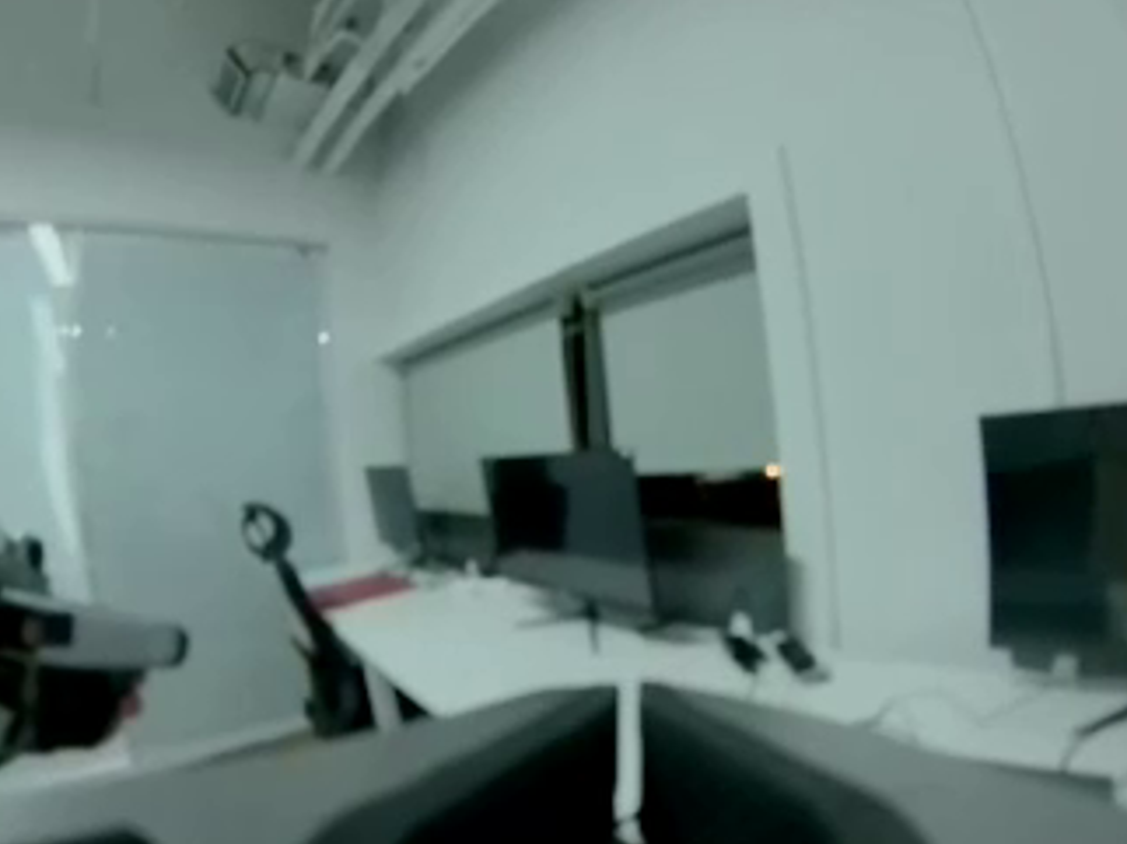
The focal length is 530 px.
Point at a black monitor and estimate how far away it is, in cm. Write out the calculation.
Pixel: (568, 516)
Edge pixels: (560, 455), (577, 602)
Apparent size = √((577 − 560)² + (602 − 455)²) = 148 px
True size ≈ 35.9 cm
Depth = focal length × true size / apparent size = 530 × 35.9 / 148 = 128.6 cm
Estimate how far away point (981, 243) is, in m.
0.845
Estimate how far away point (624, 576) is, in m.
1.114
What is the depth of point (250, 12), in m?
2.023
